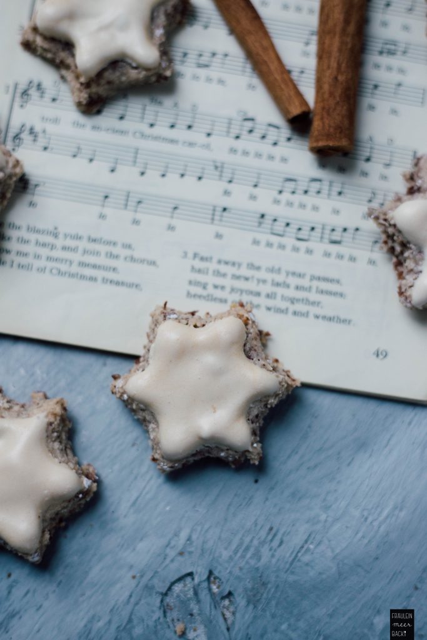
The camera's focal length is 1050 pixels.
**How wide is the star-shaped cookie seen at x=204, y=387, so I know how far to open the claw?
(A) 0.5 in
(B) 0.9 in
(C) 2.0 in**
(C) 2.0 in

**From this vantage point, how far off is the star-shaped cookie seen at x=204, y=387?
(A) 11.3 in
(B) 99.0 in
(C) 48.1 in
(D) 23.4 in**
(A) 11.3 in

